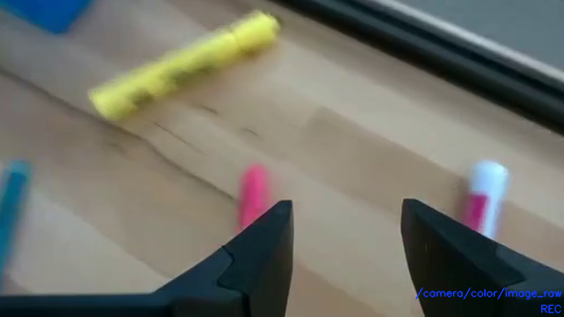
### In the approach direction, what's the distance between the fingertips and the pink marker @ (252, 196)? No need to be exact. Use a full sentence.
Measured along the approach axis, the fingertips are short of the pink marker @ (252, 196) by 8 cm.

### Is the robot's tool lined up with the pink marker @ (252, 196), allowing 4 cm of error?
No

